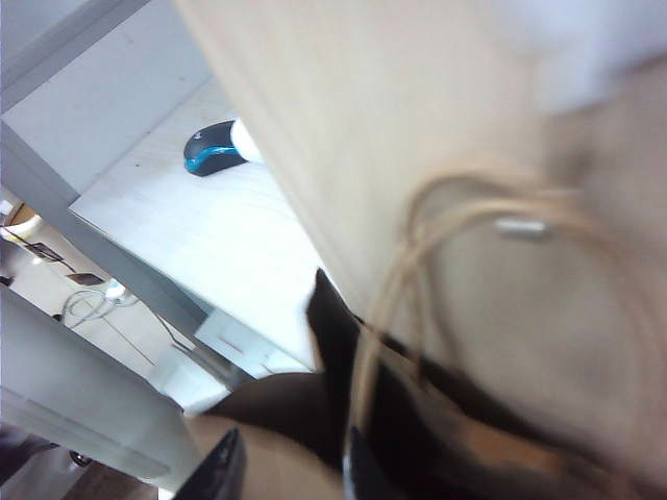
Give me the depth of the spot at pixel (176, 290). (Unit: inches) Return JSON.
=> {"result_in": 29.9}
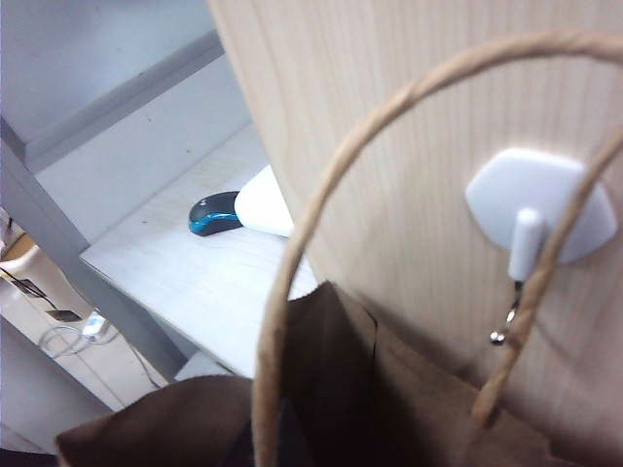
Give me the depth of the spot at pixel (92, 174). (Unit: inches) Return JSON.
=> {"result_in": 24.7}
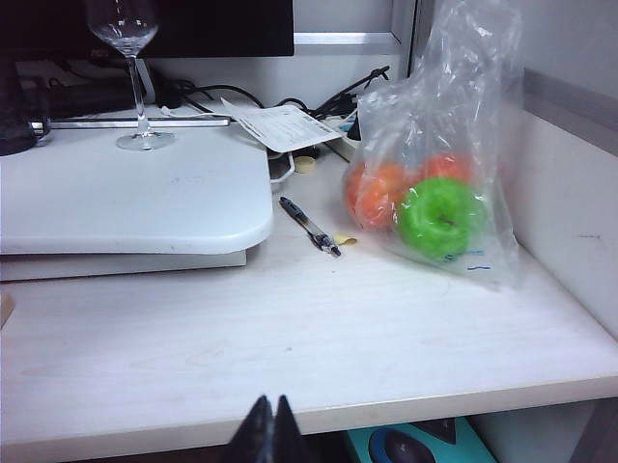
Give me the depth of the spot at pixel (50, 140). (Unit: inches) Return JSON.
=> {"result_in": 22.2}
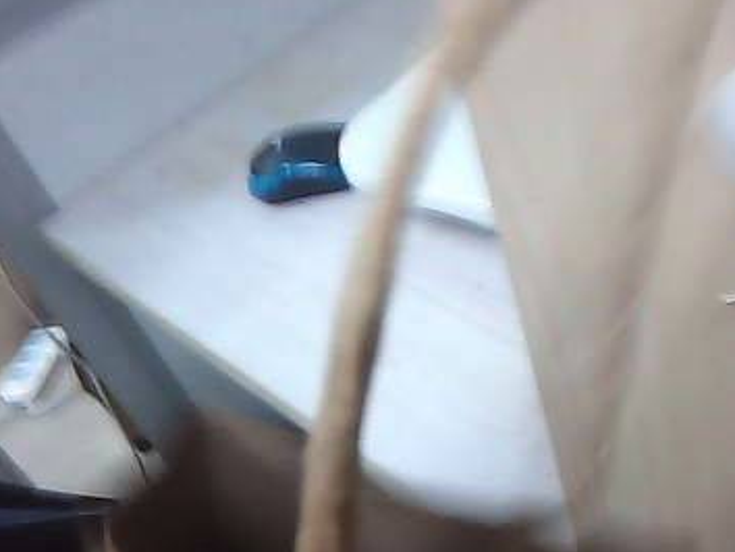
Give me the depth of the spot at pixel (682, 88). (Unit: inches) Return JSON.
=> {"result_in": 7.2}
